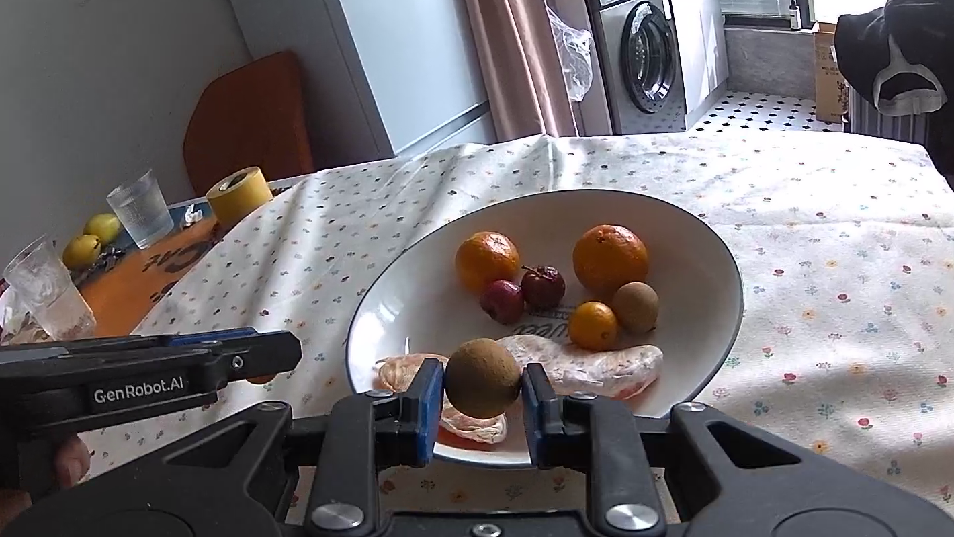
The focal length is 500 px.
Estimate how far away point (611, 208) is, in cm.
31.7
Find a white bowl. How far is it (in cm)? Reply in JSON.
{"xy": [417, 307], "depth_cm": 30.6}
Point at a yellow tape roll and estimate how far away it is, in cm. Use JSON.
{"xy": [242, 192], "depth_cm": 56.1}
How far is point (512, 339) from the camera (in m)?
0.26
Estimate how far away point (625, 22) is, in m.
1.61
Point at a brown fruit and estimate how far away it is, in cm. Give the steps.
Pixel: (633, 304)
Edge pixels: (635, 281), (635, 333)
Span in pixels = 333 - 281 = 52 px
Real span ~ 2.6 cm
Distance = focal length * real span / span in pixels = 500 * 2.6 / 52 = 25.0 cm
